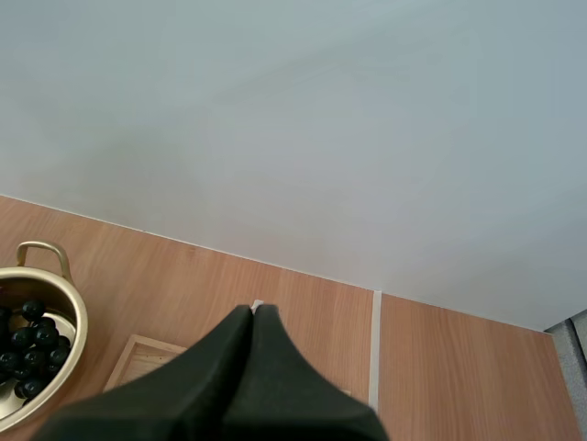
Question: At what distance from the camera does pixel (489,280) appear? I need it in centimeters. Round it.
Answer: Depth: 45 centimeters.

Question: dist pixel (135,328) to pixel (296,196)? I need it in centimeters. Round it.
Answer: Around 26 centimeters, point to point.

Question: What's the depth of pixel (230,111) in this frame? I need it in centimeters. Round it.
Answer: 32 centimeters or so.

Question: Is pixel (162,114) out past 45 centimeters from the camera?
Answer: no

